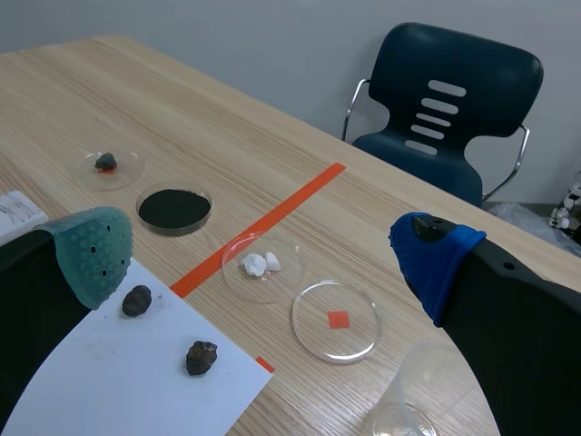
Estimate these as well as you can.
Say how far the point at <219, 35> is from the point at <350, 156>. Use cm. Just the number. 73.9
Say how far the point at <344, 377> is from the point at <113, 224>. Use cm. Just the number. 27.6
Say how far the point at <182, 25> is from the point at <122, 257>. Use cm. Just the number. 112.7
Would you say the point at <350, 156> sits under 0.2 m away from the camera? No
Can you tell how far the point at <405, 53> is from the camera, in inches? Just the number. 40.0
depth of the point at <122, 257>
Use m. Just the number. 0.108
